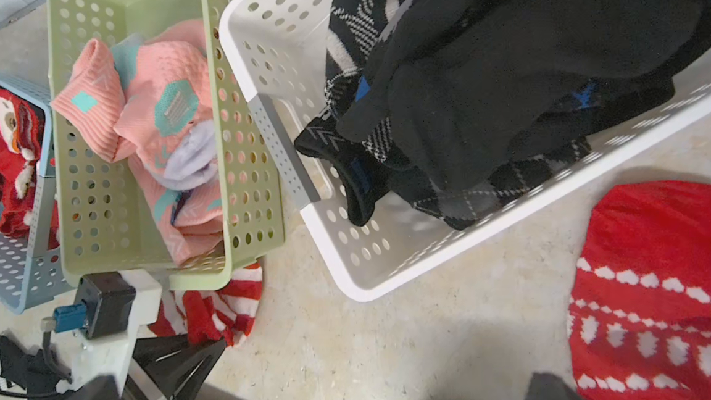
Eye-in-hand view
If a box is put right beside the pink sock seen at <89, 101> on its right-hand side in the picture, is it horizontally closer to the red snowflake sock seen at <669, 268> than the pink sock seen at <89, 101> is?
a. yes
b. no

a. yes

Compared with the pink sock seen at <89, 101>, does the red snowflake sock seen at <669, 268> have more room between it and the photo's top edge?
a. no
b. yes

b. yes

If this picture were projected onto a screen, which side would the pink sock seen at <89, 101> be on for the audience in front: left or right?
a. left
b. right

a. left

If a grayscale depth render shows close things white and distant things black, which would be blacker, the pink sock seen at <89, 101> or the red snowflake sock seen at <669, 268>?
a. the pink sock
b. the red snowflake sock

a. the pink sock

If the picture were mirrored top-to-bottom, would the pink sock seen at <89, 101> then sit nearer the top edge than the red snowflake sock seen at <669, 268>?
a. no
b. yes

a. no

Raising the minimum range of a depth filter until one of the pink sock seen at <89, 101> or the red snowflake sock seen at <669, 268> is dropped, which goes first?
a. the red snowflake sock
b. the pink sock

a. the red snowflake sock

